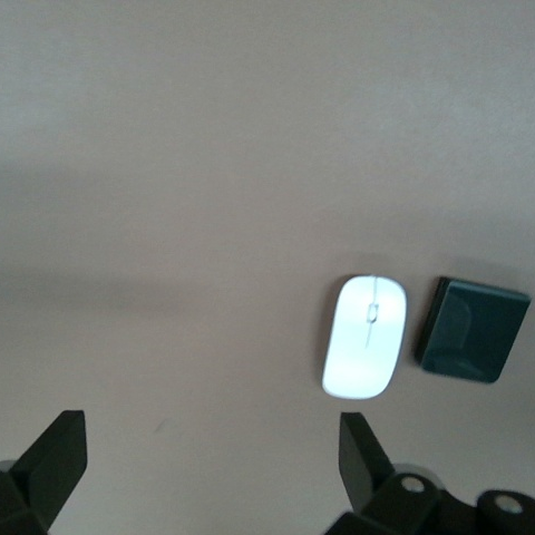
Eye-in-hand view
Are you pointing at the mouse closely enough that the miss is under 5 centimetres? Reply YES or NO.
NO

What is the remaining forward travel for the fingers to reach the mouse (centimetres)? Leave out the unit.
18.6

